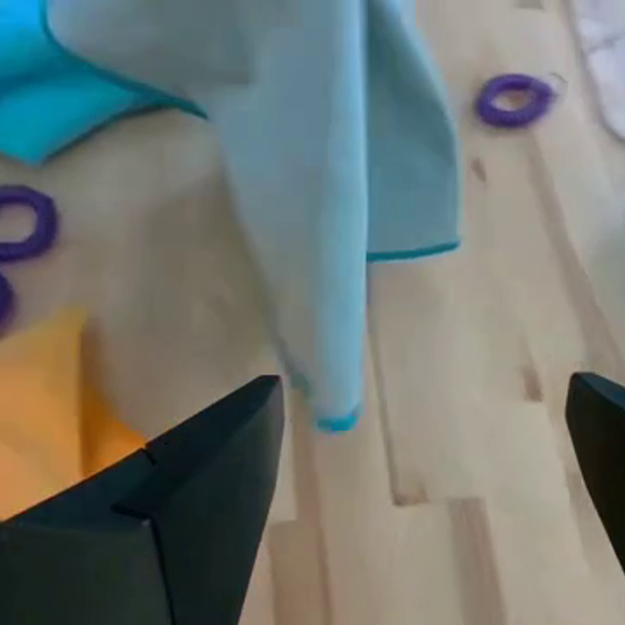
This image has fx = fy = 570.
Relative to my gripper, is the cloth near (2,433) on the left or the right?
left
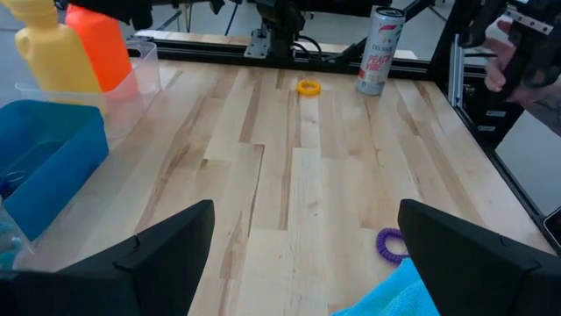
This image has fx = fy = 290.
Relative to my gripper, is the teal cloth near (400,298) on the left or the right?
right
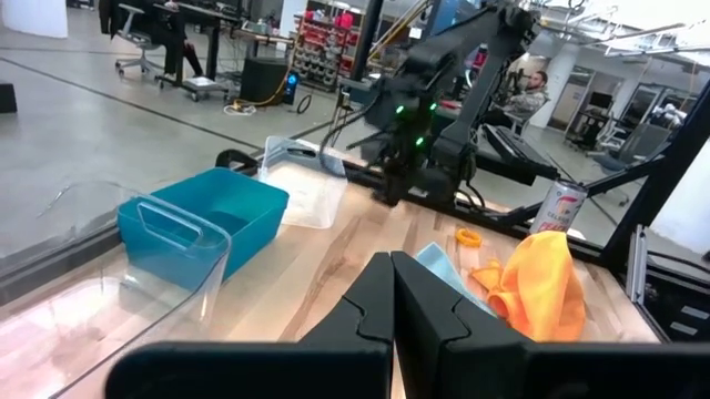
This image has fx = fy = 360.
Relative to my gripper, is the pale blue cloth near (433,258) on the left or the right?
right
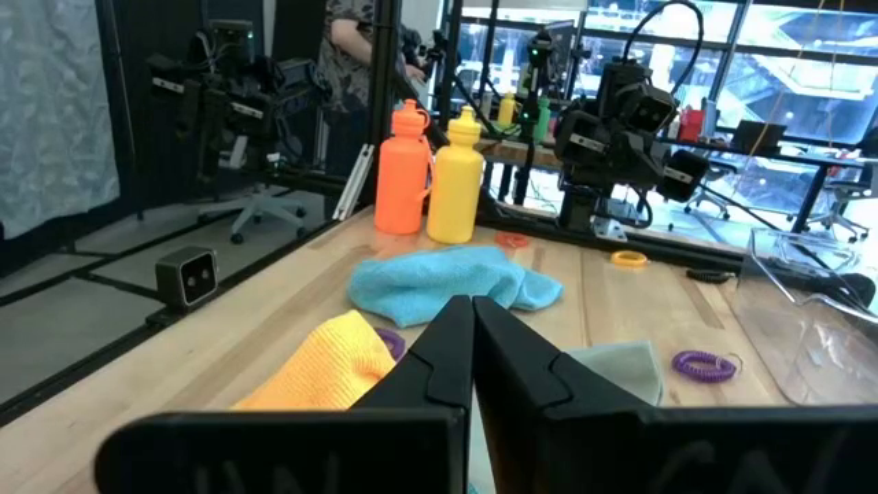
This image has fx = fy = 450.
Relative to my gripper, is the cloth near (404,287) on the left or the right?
left
